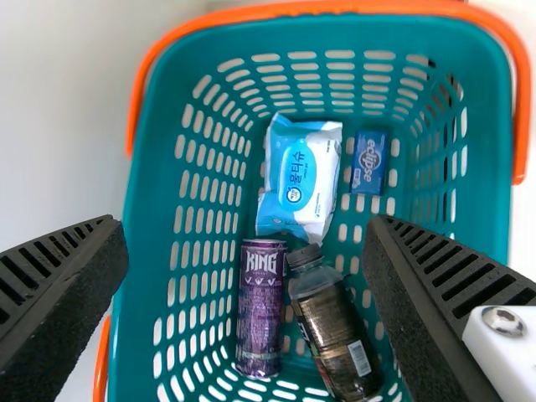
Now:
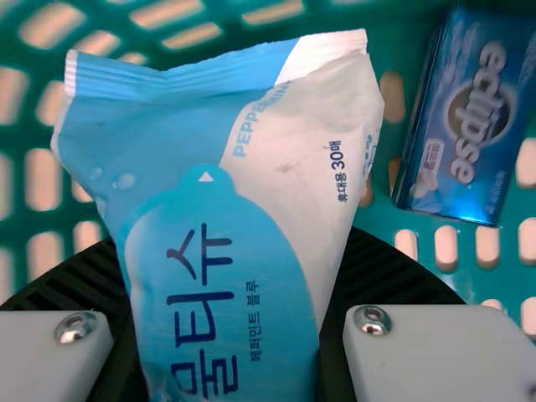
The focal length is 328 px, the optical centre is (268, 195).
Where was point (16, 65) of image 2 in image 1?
[240, 107]
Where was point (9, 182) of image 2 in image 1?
[227, 137]
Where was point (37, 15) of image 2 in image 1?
[252, 97]
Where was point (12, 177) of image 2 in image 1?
[228, 136]
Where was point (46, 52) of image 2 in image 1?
[247, 105]
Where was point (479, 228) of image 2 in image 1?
[374, 196]
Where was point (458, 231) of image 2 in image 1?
[366, 196]
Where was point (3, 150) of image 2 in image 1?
[229, 128]
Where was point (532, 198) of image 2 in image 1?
[394, 188]
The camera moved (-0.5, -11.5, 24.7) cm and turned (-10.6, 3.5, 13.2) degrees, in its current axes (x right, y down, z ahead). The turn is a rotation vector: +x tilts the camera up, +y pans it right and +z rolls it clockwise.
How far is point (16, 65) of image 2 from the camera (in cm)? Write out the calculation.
In image 1: (240, 107)
Lens distortion: small
Without the rotation = (240, 107) rotated by (10.6, -3.5, -13.2) degrees = (189, 49)
Parallax in x = 189 - 16 = 173 px
Pixels from centre = 189 - 268 = -79 px
Depth = (focal length * move right - pixels from centre * move ahead) / parallax = (328 * (-0.5) - (-79) * 24.7) / 173 = (-164 - (-1951.3)) / 173 = 1787.3 / 173 = 10.3 cm
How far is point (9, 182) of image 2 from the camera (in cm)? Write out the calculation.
In image 1: (227, 137)
Lens distortion: small
Without the rotation = (227, 137) rotated by (10.6, -3.5, -13.2) degrees = (184, 85)
Parallax in x = 184 - 9 = 175 px
Pixels from centre = 184 - 268 = -84 px
Depth = (focal length * move right - pixels from centre * move ahead) / parallax = (328 * (-0.5) - (-84) * 24.7) / 175 = (-164 - (-2074.8)) / 175 = 1910.8 / 175 = 10.9 cm
